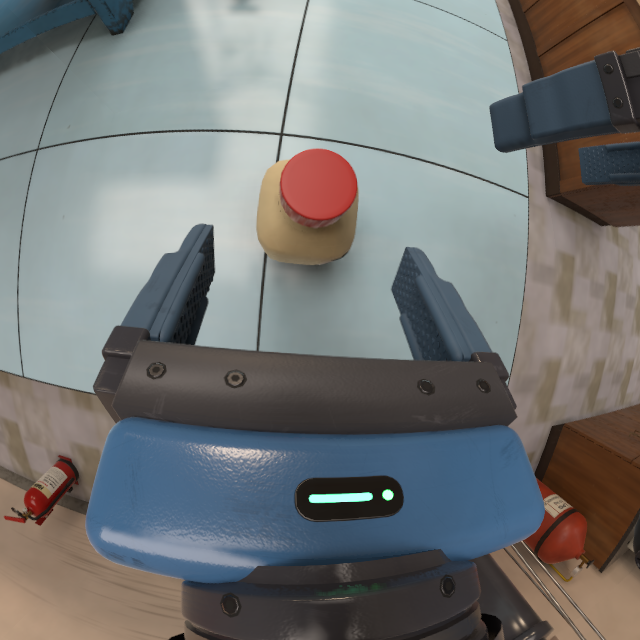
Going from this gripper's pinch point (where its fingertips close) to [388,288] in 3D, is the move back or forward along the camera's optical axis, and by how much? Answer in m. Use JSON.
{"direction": "forward", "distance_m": 0.161}

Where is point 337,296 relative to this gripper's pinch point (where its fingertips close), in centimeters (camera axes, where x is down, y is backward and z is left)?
(0.8, -15.5, -2.3)

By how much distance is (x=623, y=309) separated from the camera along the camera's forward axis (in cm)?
147.8

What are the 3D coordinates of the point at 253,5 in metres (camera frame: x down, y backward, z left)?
(-0.409, -0.237, 0.086)

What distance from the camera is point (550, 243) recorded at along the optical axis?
4.241 ft

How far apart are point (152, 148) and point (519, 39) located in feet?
8.00

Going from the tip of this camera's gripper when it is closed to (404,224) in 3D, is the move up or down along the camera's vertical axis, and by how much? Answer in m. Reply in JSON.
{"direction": "up", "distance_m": 0.070}

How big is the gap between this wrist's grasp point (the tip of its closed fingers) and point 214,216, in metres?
0.18

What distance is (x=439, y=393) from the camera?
0.07m

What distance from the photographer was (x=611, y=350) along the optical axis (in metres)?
1.50

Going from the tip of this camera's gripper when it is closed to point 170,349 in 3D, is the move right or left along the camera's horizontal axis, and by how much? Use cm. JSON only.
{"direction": "left", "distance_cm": 2.8}

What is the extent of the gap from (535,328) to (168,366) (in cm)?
174.3

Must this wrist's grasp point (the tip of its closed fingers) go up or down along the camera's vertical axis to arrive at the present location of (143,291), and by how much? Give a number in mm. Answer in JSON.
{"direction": "down", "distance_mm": 22}

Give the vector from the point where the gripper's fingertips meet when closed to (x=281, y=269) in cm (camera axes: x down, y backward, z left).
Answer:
(-1.8, -14.4, 3.2)

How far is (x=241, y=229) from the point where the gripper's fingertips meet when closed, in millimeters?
162

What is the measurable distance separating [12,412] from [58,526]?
67.5 centimetres

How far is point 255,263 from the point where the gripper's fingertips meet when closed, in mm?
153

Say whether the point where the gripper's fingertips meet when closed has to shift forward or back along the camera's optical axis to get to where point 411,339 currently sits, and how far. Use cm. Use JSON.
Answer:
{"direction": "back", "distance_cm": 2.0}

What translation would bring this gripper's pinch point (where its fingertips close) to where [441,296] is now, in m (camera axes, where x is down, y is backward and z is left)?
(0.022, 0.033, -0.055)

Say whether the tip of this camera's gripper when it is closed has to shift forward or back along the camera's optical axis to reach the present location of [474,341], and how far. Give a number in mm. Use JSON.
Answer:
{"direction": "back", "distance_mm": 52}
